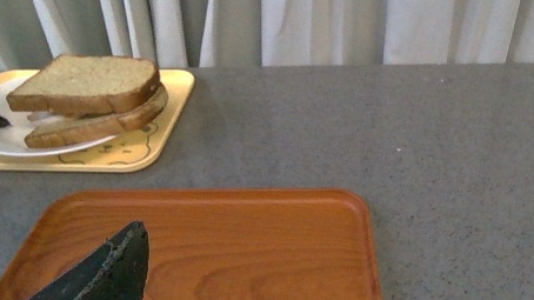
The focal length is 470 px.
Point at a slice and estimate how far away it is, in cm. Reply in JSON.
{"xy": [77, 84], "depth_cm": 51.4}
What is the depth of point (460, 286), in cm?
37.9
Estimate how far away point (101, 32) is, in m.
0.704
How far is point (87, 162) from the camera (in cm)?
52.0
